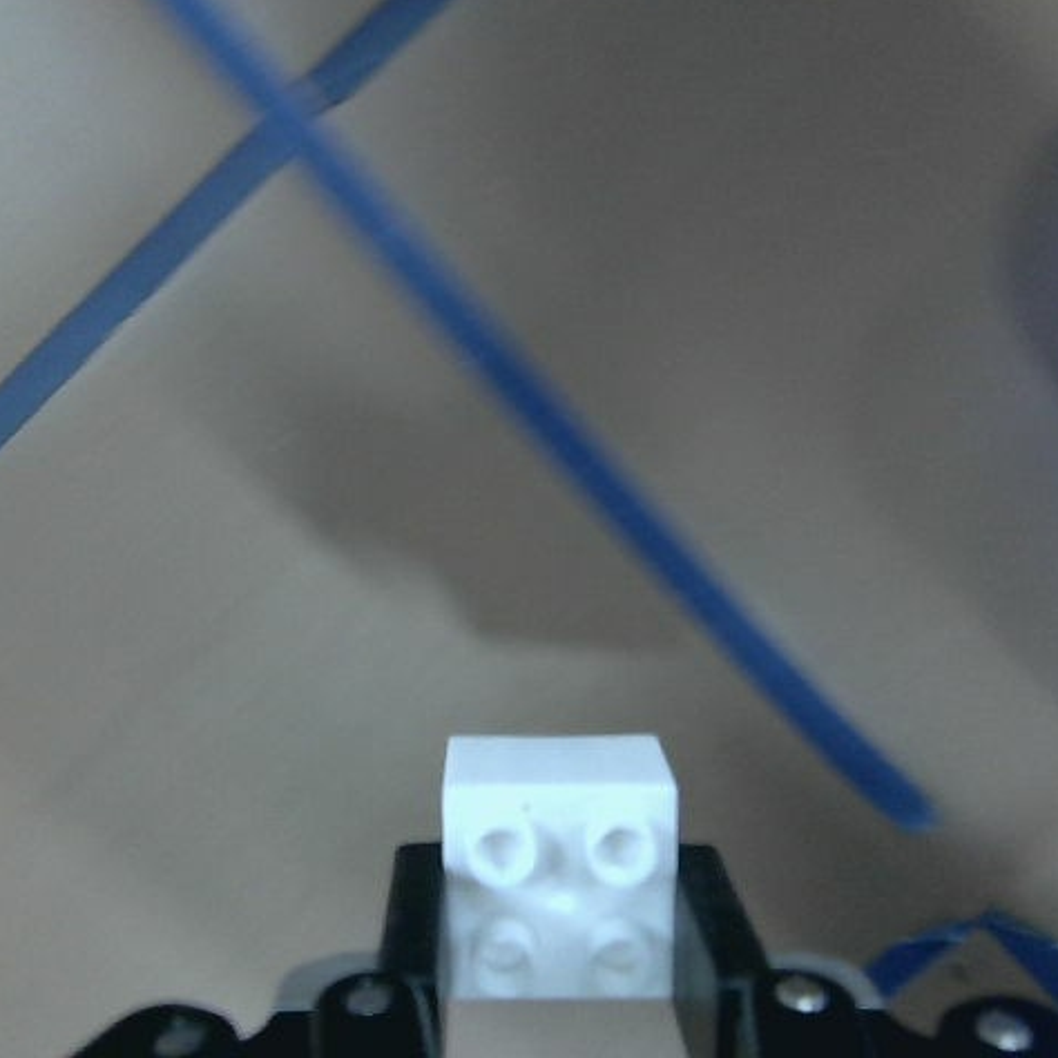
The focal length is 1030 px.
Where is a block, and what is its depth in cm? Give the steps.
Location: (561, 824)
Edge pixels: (560, 737), (560, 998)
Size in the image = 998 - 737 = 261 px
Real size ≈ 3.7 cm
Depth = focal length × real size / size in the image = 1030 × 3.7 / 261 = 14.6 cm
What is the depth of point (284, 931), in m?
0.253
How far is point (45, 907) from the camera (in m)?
0.255
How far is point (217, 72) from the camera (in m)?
0.224
